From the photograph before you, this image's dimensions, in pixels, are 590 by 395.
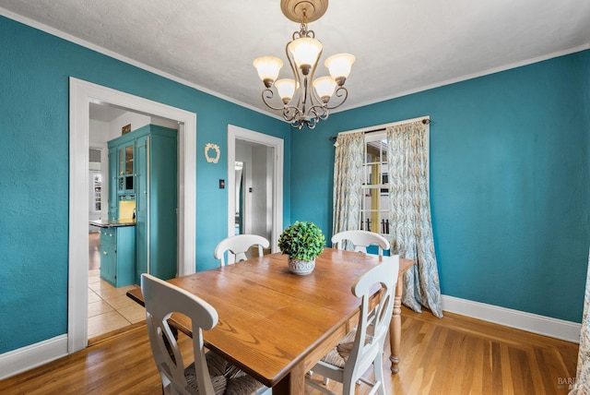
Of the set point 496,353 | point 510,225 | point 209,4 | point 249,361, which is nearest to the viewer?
point 249,361

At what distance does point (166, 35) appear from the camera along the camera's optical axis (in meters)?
1.98

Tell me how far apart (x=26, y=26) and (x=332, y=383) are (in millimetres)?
3404

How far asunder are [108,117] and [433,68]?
559cm

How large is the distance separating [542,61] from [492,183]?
118cm

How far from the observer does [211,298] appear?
1.21 m

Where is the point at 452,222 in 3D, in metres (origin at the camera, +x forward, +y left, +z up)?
(2.77, -1.77, -0.29)

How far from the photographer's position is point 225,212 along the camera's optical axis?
3.19 metres

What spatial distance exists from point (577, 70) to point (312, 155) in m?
2.86

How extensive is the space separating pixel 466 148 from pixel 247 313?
9.33 feet

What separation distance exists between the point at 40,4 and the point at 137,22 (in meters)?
0.59

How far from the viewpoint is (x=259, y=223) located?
584cm

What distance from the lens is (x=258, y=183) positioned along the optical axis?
5.90 metres

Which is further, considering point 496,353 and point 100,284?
point 100,284

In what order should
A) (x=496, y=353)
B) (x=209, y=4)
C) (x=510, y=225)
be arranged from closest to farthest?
(x=209, y=4)
(x=496, y=353)
(x=510, y=225)

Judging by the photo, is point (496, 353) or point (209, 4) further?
point (496, 353)

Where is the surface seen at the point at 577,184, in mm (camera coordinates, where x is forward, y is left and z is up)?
(2150, -2479, 117)

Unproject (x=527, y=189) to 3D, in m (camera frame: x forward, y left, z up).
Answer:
(2.36, -2.24, 0.08)

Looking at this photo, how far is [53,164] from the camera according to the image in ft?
6.34

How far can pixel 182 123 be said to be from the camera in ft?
9.11

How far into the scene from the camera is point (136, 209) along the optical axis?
3609 millimetres

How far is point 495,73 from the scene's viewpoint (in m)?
2.52

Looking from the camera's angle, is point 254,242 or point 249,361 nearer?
point 249,361
